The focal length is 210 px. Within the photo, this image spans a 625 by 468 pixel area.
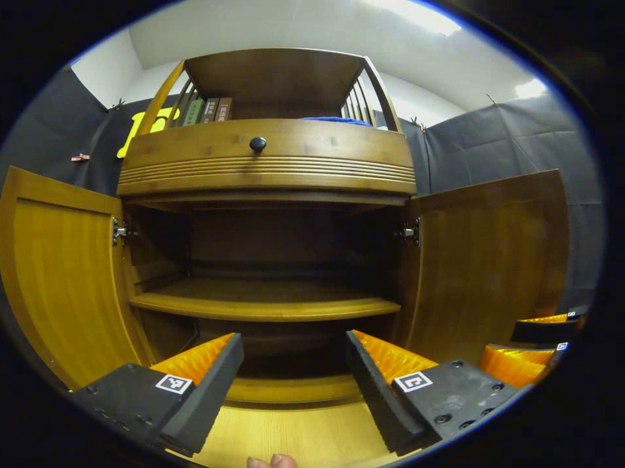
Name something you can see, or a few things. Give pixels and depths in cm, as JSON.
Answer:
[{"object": "wooden shoe cabinet", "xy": [267, 155], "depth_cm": 14.3}]

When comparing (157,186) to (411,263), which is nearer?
(157,186)

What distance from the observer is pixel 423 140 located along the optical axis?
536 millimetres

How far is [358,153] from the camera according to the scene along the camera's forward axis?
6.07 inches

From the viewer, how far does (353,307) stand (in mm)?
172

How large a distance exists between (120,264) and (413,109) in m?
0.85

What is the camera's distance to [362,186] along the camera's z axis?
0.501 ft

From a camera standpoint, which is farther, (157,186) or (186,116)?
(186,116)

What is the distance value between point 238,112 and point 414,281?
0.41 meters

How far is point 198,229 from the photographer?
0.31 meters

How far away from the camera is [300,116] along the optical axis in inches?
13.03

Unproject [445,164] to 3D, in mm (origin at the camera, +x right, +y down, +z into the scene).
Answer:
(409, -236, 506)

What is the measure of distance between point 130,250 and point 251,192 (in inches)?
5.36

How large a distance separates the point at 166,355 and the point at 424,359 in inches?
10.70

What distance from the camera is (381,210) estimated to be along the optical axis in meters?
0.23

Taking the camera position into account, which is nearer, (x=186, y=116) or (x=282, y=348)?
(x=186, y=116)

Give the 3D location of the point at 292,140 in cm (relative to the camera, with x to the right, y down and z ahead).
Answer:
(-1.4, -8.3, 14.7)

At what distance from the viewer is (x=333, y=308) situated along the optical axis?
0.567 feet
